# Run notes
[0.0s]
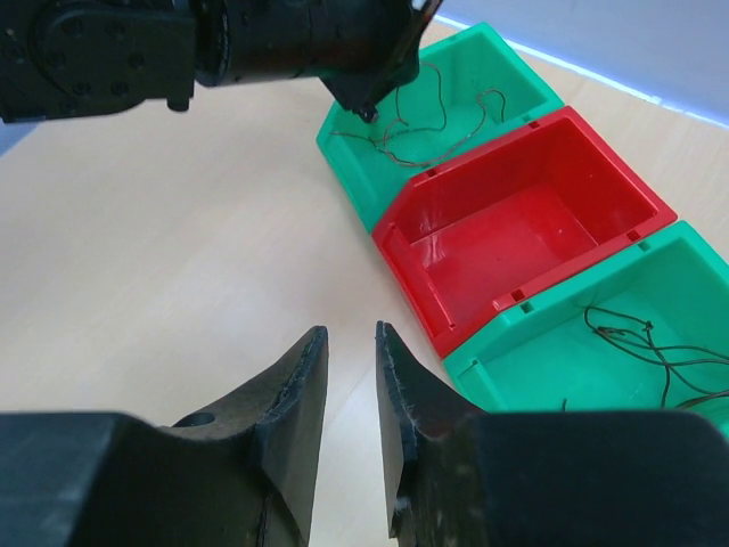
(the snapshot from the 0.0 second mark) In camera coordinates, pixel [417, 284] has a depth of 339 millimeters.
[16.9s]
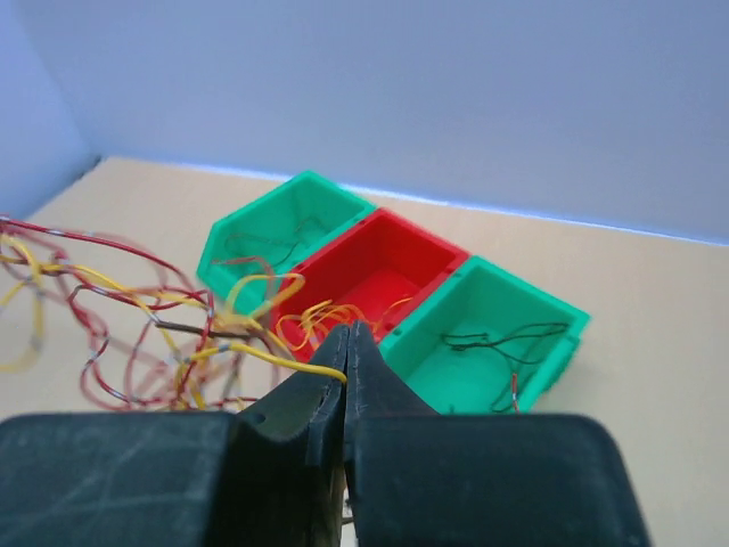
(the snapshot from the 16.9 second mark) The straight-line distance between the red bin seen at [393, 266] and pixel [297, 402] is 441 millimeters.
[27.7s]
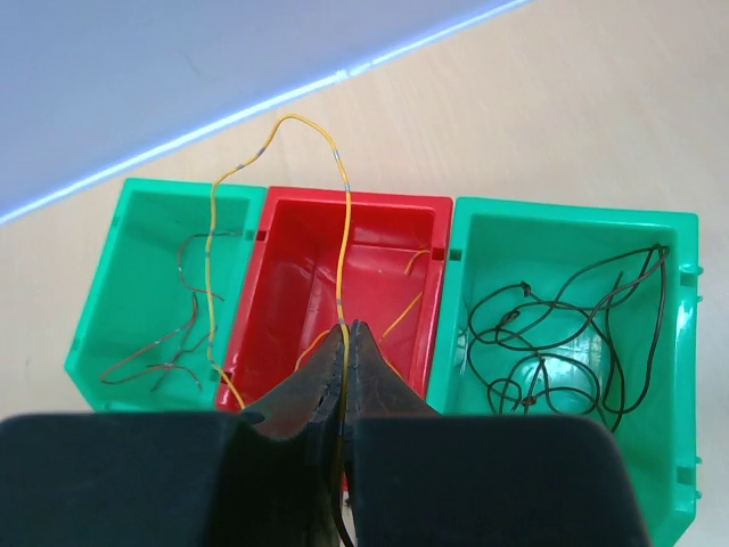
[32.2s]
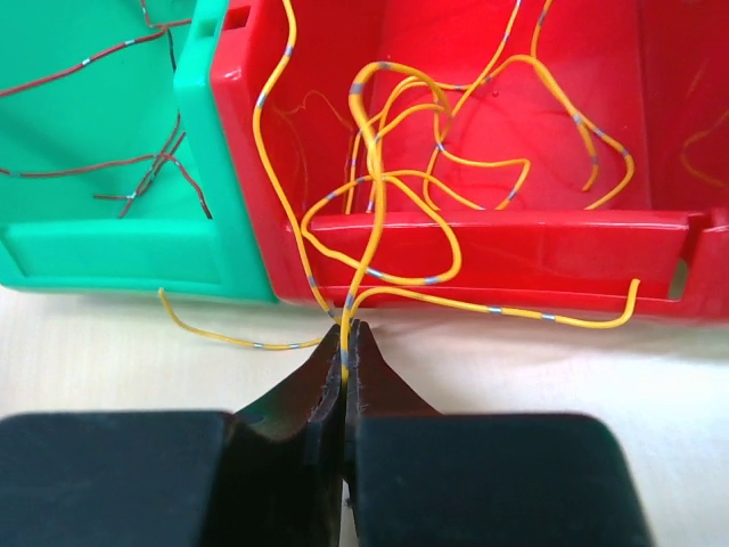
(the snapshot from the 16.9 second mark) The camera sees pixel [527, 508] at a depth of 30 millimeters.
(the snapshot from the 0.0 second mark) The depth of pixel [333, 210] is 424 millimeters.
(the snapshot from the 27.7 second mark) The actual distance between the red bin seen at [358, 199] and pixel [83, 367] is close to 217 millimeters.
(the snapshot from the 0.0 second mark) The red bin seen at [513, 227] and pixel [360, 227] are 134 millimeters apart.
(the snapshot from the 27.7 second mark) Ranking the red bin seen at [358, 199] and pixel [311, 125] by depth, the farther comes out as pixel [311, 125].
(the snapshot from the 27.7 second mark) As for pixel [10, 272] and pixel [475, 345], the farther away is pixel [10, 272].
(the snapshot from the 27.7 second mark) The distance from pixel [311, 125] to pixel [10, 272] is 337 millimeters.
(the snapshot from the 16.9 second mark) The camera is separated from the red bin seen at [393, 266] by 521 millimeters.
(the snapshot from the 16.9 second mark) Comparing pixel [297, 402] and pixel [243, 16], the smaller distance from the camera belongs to pixel [297, 402].
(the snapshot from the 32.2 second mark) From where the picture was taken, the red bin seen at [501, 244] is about 107 millimeters away.
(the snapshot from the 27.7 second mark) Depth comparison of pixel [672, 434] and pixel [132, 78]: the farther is pixel [132, 78].
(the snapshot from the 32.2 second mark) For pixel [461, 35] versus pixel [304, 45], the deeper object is pixel [461, 35].
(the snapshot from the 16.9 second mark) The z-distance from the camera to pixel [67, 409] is 418 millimeters.
